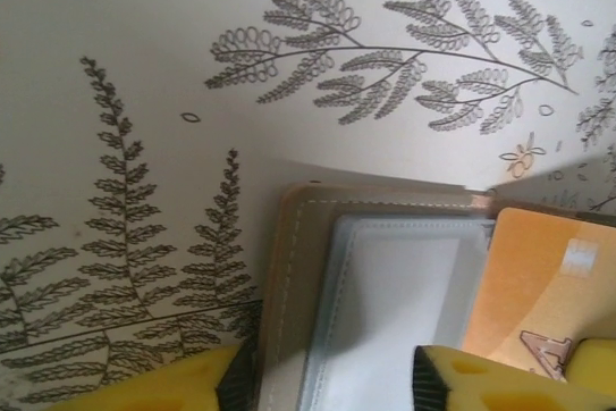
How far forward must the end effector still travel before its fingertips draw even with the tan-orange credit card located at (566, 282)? 3.3 cm
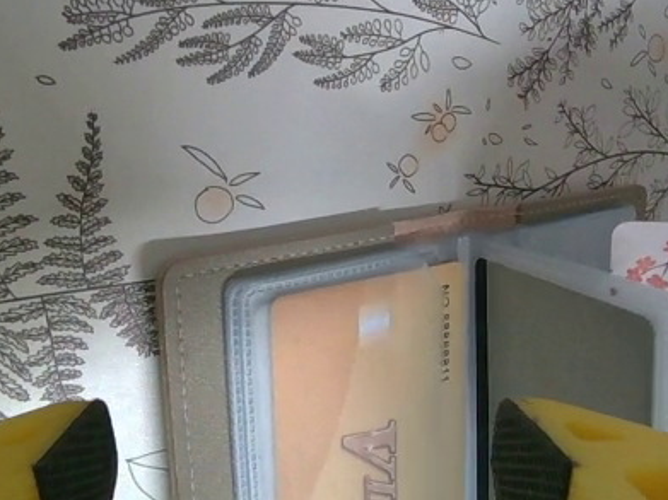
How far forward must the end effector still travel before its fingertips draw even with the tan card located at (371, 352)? 5.0 cm
